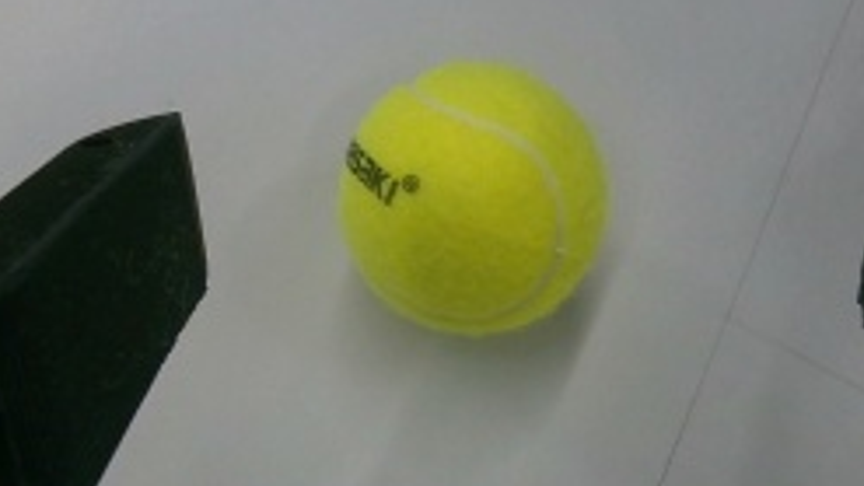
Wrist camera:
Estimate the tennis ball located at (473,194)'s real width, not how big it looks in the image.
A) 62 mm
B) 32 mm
A
